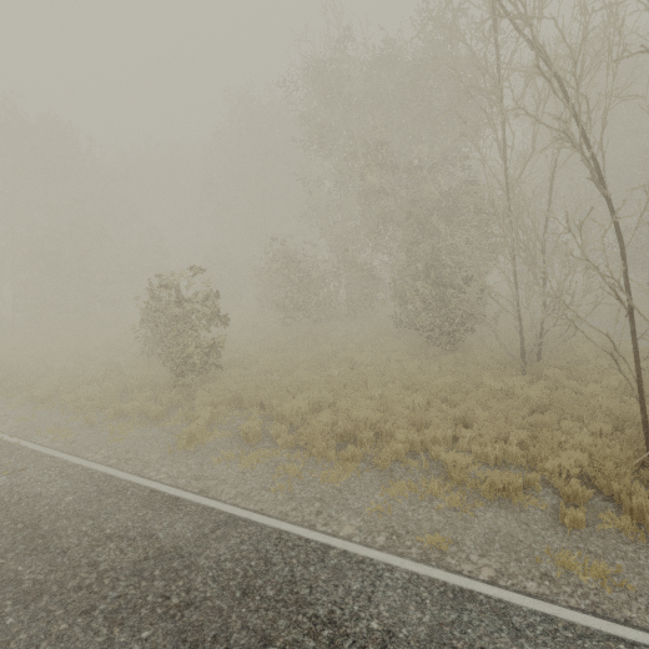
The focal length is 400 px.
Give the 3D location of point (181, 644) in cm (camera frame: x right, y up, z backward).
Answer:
(-147, -332, -418)

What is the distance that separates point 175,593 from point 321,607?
1.78 m

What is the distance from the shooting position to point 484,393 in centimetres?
998

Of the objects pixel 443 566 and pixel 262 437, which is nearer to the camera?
pixel 443 566

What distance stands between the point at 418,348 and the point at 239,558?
426 inches

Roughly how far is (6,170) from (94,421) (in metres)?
21.8

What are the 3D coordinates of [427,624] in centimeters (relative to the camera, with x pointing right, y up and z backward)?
(112, -323, -423)

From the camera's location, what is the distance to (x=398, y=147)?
20167mm

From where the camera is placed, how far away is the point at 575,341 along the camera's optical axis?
14668 millimetres

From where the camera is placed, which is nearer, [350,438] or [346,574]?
[346,574]

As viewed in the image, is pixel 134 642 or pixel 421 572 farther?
pixel 421 572

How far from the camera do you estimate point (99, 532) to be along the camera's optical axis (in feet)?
19.9

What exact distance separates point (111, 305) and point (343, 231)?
18.3 meters

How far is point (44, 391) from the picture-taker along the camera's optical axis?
1243 centimetres

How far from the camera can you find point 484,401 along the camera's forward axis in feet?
32.9

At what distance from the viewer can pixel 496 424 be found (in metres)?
8.89

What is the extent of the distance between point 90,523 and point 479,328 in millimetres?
16134

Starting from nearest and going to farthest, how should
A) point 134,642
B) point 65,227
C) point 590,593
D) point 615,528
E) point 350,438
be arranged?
point 134,642
point 590,593
point 615,528
point 350,438
point 65,227

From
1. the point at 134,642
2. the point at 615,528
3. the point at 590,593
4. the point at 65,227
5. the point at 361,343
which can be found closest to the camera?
the point at 134,642

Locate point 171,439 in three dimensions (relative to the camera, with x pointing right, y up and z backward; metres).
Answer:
(-3.54, -2.70, -9.46)

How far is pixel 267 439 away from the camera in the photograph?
30.0 ft

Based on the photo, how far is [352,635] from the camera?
4.15 metres
